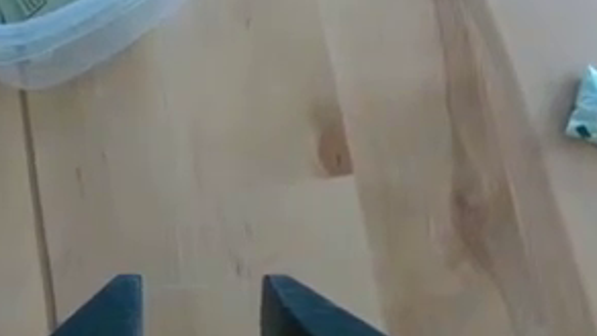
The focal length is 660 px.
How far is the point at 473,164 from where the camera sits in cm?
20.2

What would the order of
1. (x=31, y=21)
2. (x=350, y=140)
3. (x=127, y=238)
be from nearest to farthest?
(x=31, y=21)
(x=127, y=238)
(x=350, y=140)

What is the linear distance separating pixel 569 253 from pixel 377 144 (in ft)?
0.202

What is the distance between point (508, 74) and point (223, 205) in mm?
93

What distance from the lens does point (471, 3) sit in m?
0.214

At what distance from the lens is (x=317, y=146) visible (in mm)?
190

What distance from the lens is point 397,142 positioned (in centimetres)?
19.7

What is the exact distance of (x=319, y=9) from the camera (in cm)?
20.0

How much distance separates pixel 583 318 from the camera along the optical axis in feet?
0.659

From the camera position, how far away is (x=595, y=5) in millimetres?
225

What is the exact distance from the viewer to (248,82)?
18.9cm

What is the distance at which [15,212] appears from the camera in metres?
0.163

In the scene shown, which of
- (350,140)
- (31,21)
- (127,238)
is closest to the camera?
(31,21)

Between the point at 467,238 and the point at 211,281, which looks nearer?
the point at 211,281

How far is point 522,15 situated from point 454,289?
85 millimetres

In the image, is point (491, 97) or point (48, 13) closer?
point (48, 13)

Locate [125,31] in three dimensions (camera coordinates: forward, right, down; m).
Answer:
(0.176, -0.047, -0.037)

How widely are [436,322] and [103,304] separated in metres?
0.121

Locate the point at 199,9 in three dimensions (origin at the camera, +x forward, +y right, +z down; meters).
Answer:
(0.189, -0.028, -0.045)

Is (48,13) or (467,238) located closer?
(48,13)

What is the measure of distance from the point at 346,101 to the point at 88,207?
7.8 centimetres

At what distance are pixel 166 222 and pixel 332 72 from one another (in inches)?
2.51

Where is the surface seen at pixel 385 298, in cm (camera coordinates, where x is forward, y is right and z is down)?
(18.6, 2.2, 3.5)
